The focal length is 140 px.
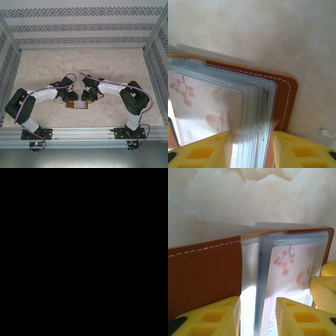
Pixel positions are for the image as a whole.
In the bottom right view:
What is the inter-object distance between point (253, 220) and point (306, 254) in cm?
4.9

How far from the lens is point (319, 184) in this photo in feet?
0.349

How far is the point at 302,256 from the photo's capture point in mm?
105

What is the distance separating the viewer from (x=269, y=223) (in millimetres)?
99

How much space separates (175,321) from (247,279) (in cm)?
5.0

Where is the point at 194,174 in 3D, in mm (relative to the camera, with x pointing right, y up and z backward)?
(-29, 39, -70)

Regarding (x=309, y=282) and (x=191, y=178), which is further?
(x=309, y=282)

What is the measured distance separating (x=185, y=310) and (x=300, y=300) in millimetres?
97

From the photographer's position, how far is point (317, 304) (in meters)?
0.112

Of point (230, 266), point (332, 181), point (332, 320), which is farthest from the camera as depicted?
point (332, 181)

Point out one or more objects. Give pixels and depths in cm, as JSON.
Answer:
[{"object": "credit cards", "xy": [291, 269], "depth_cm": 10.3}]

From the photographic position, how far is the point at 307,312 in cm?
6.9

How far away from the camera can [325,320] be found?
0.060 metres

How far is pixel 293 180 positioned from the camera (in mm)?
96

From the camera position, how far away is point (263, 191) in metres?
0.089

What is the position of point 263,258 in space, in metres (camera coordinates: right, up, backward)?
(0.008, -0.005, -0.095)

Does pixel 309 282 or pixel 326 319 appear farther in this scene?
pixel 309 282

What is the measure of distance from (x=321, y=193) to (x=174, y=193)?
10.6cm
